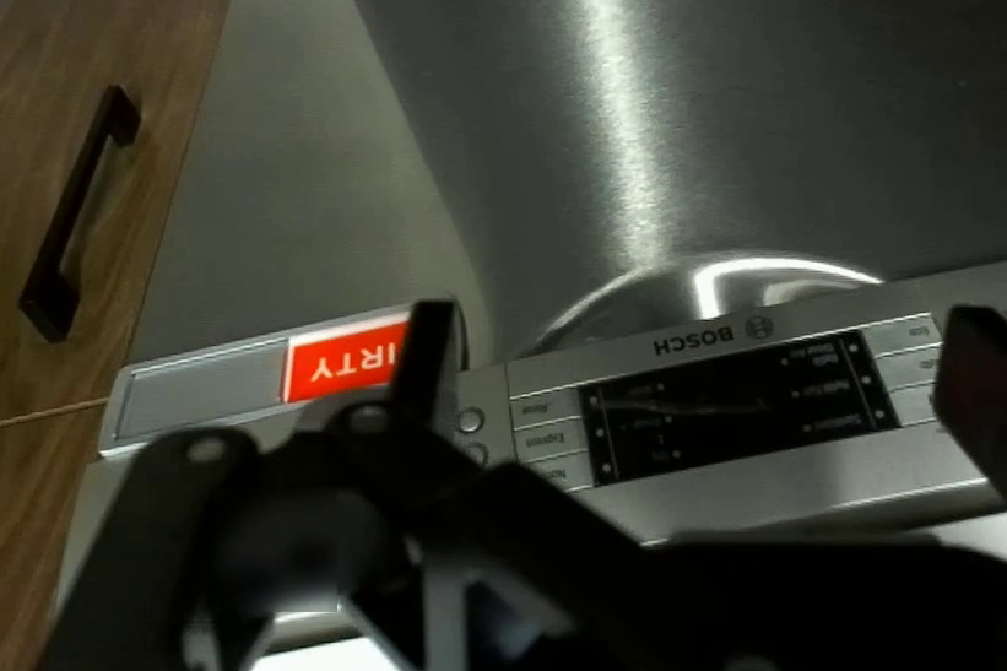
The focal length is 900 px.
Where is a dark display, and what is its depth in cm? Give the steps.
Position in the image: (790, 395)
Edges: (586, 435), (877, 378)
Apparent span = √((877 − 586)² + (435 − 378)²) = 297 px
True span ≈ 11.9 cm
Distance from the camera = focal length × true span / apparent span = 900 × 11.9 / 297 = 36.1 cm
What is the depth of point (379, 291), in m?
0.463
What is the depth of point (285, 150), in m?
0.574
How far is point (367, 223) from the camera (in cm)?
50.4
